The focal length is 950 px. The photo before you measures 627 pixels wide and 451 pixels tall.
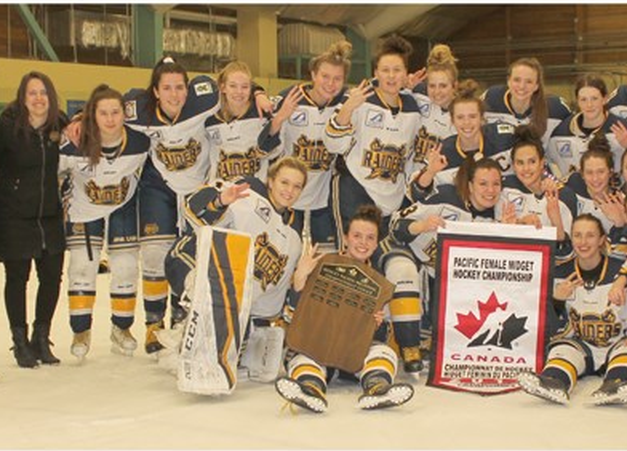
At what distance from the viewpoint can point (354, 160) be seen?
528 cm

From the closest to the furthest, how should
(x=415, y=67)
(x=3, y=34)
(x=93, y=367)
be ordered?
(x=93, y=367) → (x=3, y=34) → (x=415, y=67)

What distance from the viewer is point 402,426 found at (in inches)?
147

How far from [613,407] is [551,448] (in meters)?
0.67

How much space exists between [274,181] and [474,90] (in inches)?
55.8

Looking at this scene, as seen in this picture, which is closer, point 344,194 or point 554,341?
point 554,341

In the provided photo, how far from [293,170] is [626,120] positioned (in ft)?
6.28

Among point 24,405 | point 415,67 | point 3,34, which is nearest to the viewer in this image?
point 24,405

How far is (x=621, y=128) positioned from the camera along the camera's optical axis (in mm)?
4925

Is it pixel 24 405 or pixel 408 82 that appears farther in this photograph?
pixel 408 82

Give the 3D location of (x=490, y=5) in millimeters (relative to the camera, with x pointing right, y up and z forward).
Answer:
(3671, 4575, 19371)

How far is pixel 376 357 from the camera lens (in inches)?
166

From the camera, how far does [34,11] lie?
1450 cm

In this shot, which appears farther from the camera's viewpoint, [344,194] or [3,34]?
[3,34]

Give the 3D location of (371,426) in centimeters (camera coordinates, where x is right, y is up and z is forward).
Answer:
(23, -79, 375)

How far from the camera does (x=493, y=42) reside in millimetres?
19906

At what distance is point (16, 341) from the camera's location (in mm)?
5088

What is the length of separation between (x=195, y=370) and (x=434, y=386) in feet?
3.57

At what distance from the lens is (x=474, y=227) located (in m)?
4.48

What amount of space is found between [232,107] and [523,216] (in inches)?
66.9

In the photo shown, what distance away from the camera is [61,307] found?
6.93 metres

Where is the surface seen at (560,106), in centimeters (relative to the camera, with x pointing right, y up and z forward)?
(140, 67, 527)

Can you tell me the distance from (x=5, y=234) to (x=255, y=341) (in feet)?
4.66
